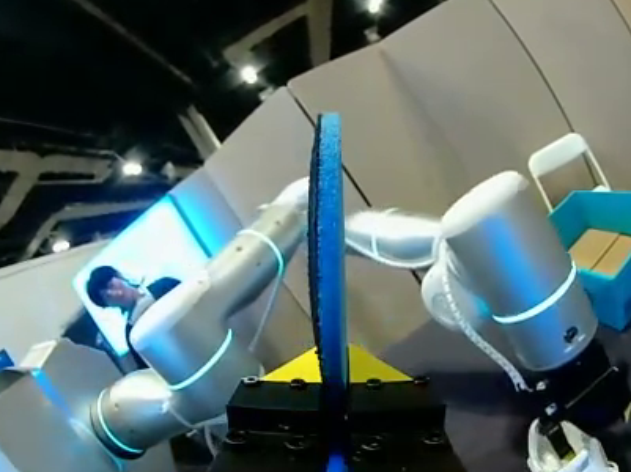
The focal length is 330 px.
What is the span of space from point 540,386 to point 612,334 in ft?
1.285

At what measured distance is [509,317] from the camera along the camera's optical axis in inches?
10.07

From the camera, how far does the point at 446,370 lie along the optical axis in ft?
2.476

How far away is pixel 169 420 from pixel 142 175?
6.405m

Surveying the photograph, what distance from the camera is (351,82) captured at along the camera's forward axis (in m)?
1.735

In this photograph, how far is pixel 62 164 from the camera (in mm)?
4275

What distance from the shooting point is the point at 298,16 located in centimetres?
474.5

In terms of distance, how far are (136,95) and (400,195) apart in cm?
467.3

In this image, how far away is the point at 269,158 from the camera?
1845 millimetres

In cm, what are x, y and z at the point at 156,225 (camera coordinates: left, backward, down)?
(100.8, -192.9, -5.8)

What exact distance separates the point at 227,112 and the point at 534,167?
5.355m

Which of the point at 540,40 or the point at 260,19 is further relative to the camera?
the point at 260,19

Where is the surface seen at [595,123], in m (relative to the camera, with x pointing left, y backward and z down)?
(-1.772, -1.456, -0.709)

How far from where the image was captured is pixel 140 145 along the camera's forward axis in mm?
5550

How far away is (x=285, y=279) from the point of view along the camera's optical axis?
7.007 ft

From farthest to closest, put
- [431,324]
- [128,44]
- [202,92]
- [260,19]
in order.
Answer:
[202,92] → [260,19] → [128,44] → [431,324]

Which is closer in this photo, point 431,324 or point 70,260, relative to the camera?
point 431,324
